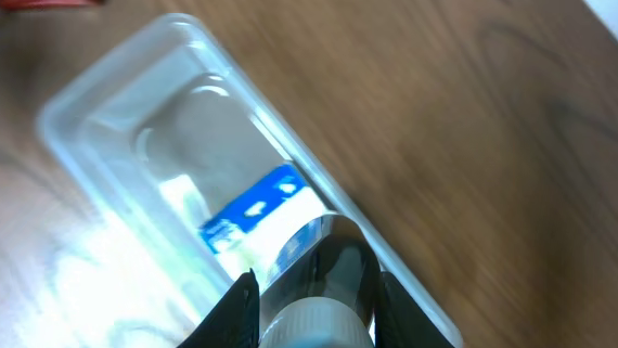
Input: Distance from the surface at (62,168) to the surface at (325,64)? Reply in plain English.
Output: That's roughly 10.8 inches.
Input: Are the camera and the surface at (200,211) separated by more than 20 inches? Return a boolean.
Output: false
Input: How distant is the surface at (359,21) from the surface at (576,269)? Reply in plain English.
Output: Around 13.4 inches.
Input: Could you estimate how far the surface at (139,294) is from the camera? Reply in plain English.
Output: Maybe 13.3 inches.
